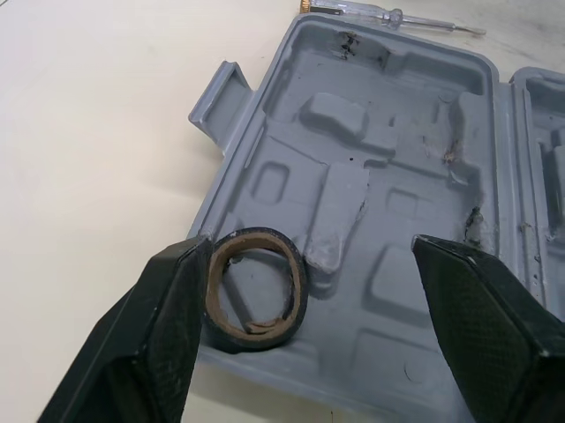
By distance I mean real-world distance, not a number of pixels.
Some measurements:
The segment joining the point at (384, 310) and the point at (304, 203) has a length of 2.2 inches.
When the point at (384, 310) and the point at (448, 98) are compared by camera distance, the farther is the point at (448, 98).
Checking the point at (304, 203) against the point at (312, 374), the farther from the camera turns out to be the point at (304, 203).
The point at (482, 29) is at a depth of 10.0 inches.
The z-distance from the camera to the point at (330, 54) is 8.4 inches.
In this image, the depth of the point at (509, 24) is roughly 10.3 inches.
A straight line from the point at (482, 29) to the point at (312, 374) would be 10.7 inches long.
